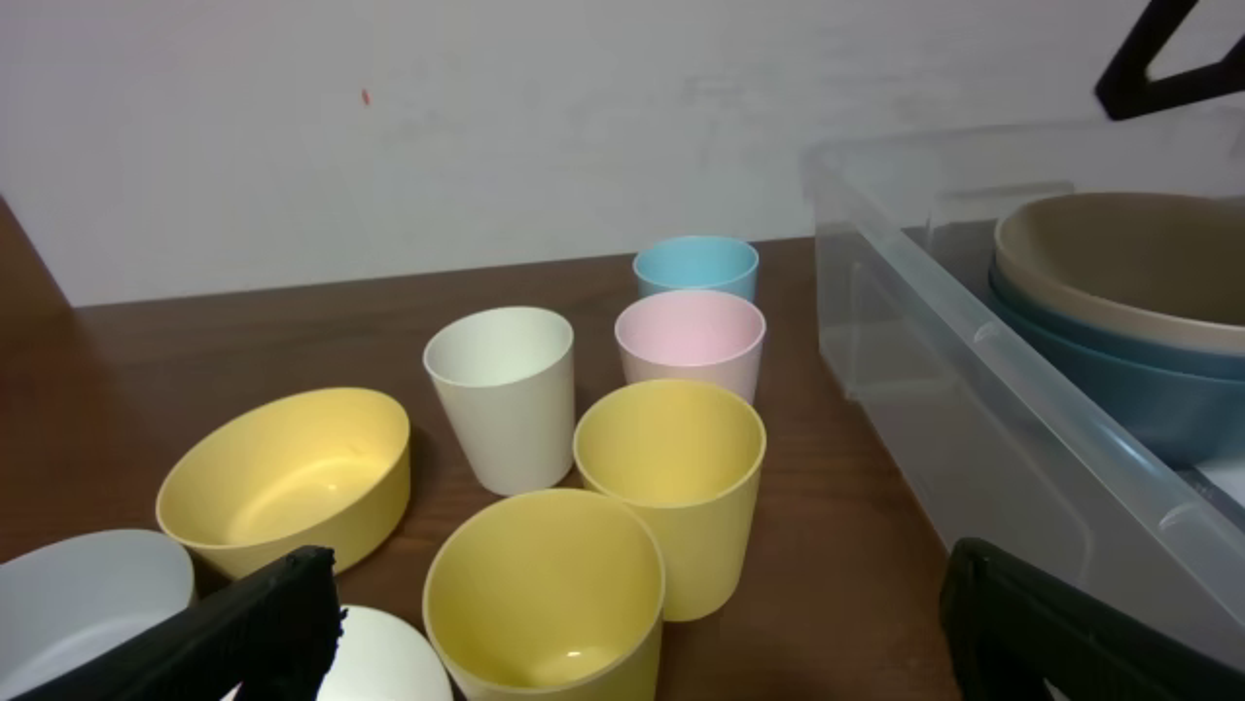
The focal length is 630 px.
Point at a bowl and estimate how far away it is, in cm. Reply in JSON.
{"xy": [292, 479], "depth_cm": 37.0}
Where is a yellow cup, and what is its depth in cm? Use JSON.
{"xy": [672, 435], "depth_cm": 29.3}
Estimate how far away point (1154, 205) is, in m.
0.368
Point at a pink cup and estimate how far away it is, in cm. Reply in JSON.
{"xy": [689, 332], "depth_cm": 35.7}
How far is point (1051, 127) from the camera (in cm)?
39.1
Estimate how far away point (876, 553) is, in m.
0.294
